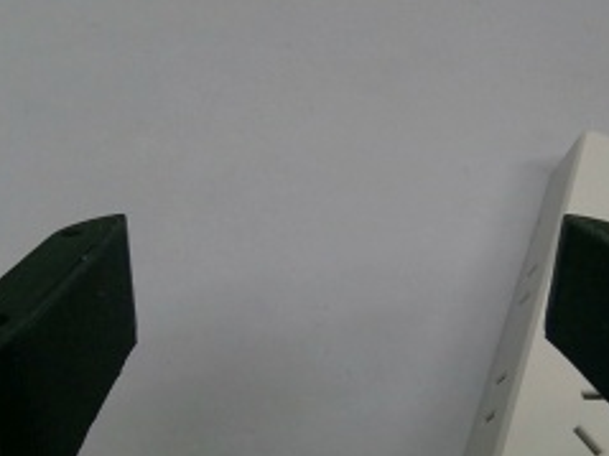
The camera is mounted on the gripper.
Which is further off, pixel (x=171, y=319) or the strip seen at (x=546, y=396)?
That would be pixel (x=171, y=319).
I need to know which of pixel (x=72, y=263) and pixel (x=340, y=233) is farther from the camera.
Pixel (x=340, y=233), it's more distant.
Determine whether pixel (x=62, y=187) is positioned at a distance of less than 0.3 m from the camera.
Yes.
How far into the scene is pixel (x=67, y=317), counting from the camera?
The depth is 0.077 m.
